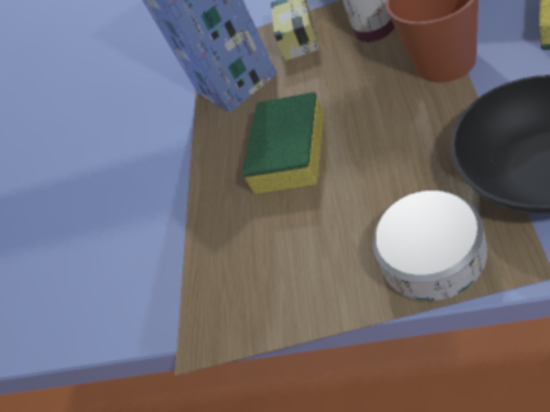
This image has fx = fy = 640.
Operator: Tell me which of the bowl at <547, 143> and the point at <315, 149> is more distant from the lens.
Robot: the point at <315, 149>
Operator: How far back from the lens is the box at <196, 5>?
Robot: 0.631 meters
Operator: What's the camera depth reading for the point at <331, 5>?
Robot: 0.783 meters
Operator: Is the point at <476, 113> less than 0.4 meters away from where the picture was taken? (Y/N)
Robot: N
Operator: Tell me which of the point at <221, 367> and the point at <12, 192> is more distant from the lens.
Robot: the point at <221, 367>
